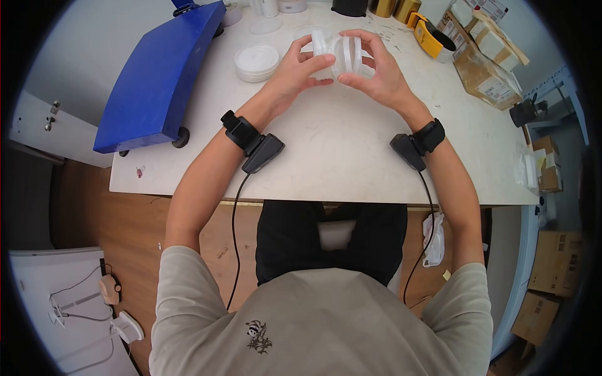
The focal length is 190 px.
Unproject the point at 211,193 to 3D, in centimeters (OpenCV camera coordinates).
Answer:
(-13.4, -0.1, 26.9)

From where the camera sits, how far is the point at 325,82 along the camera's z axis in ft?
0.974

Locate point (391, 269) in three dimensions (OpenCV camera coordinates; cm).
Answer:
(25.5, 20.8, 46.4)

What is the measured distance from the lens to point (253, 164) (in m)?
0.280

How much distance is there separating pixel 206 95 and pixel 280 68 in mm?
204

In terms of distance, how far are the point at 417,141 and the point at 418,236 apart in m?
0.921

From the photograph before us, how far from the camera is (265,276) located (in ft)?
1.743

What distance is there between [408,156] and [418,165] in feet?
0.074

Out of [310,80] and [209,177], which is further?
[310,80]

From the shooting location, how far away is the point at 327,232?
628mm

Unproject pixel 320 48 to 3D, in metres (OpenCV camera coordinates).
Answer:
(0.027, -0.196, 0.205)

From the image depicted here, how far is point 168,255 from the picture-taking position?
0.221m

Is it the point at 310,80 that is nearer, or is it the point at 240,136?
the point at 240,136

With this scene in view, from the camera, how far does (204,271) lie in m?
0.243

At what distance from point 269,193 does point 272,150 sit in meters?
0.073

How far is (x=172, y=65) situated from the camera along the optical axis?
0.238m

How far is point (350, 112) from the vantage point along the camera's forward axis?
0.317 meters

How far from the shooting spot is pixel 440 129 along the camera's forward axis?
0.226 meters

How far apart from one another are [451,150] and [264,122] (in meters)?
0.301

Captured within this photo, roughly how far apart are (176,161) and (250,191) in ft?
0.597
